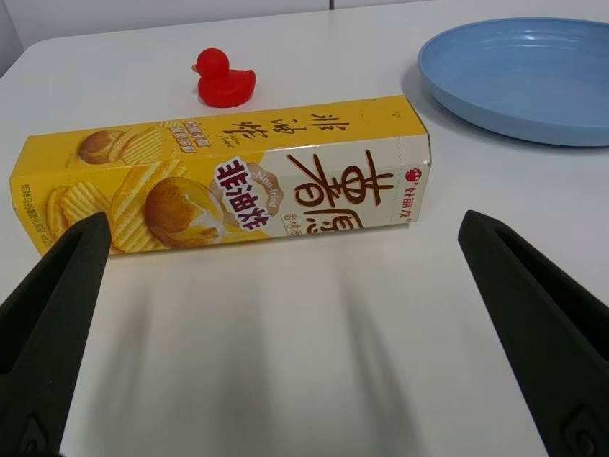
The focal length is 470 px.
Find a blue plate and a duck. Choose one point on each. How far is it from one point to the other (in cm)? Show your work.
Blue plate: at (557, 81), depth ≈ 37.7 cm
Duck: at (224, 85), depth ≈ 38.3 cm
Offset in the image plane ≈ 27.3 cm
Depth offset = 38.3 − 37.7 = 0.6 cm
Distance = √(offset in the image plane² + depth offset²) = √(27.3² + 0.6²) = 27.3 cm
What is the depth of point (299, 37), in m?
0.508
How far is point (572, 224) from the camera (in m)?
0.257
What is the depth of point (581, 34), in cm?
40.1
